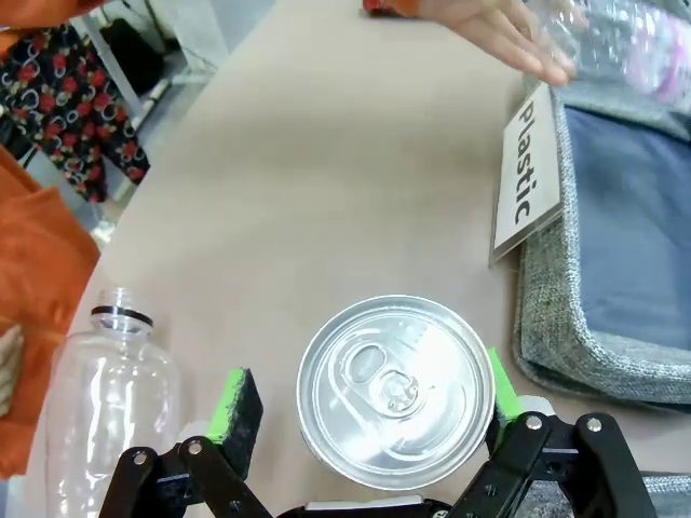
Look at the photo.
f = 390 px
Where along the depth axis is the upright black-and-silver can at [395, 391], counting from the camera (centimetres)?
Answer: The depth is 10.2cm.
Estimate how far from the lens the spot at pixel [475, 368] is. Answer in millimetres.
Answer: Depth: 105mm.
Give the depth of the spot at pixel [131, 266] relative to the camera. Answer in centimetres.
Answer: 27.9cm.
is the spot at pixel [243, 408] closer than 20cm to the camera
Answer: Yes
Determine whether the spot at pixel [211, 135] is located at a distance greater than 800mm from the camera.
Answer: No
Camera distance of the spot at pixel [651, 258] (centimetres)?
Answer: Around 23.2cm.
